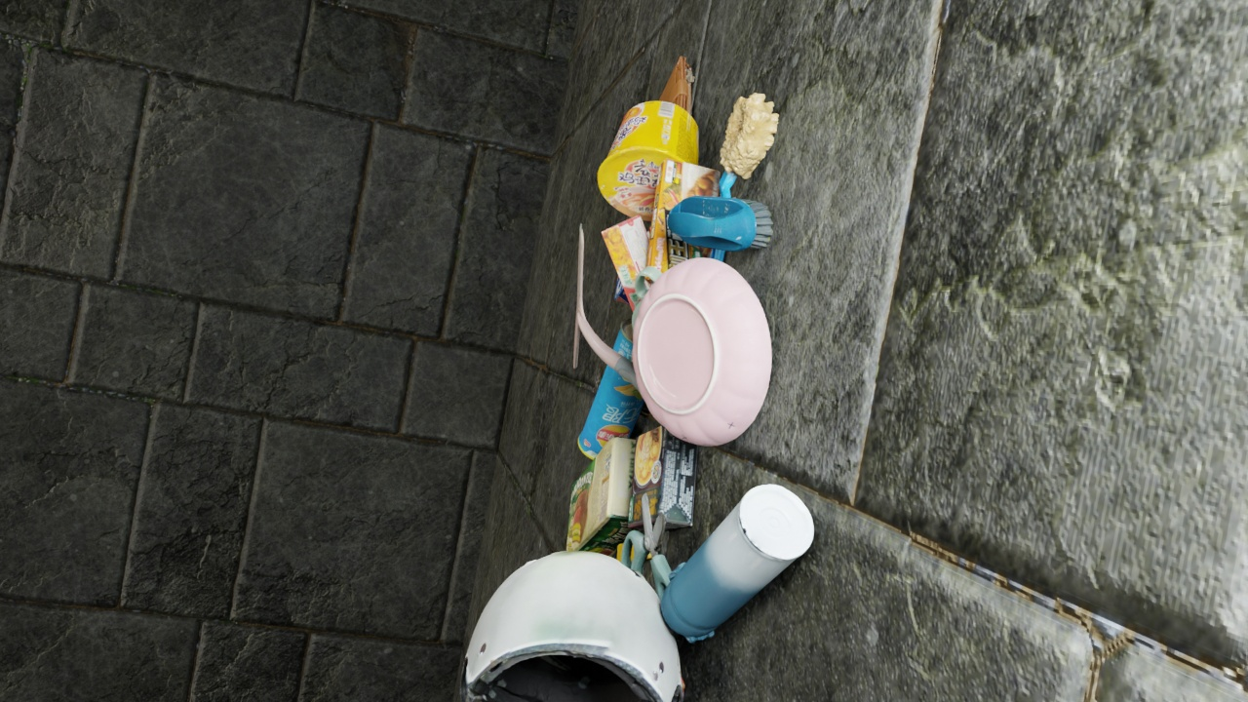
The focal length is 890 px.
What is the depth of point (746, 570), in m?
0.751
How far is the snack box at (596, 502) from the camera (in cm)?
125.5
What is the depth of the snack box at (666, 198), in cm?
109.8
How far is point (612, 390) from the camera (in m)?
1.218
